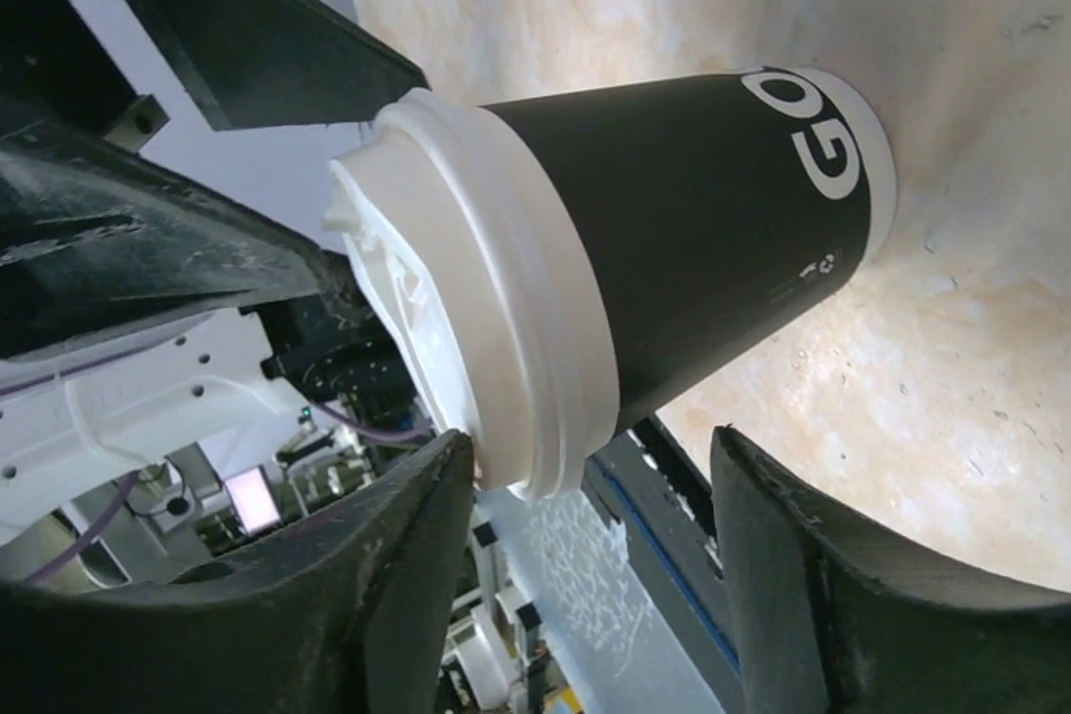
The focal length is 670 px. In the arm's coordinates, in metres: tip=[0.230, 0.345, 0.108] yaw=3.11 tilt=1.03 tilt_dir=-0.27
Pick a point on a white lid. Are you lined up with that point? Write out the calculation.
White lid: at (471, 264)
Spot straight below the gripper: (879, 313)
Error right in the image ≈ -0.005 m
Error up in the image ≈ 0.049 m
Image right, in the arm's axes = (cos(yaw), sin(yaw)) = (cos(3.11), sin(3.11)) = (-1.000, 0.032)
Image up, in the arm's axes = (-sin(yaw), cos(yaw)) = (-0.032, -1.000)
Move = error right × image right + error up × image up = -0.005 × (-1.000, 0.032) + 0.049 × (-0.032, -1.000) = (0.003, -0.049) m
New position = tip + move = (0.230, 0.345) + (0.003, -0.049) = (0.233, 0.296) m
Distance to move = √(0.003² + (-0.049)²) = 0.049 m
Lined up (within 0.02 m)? 0.049 ≥ 0.02, so no
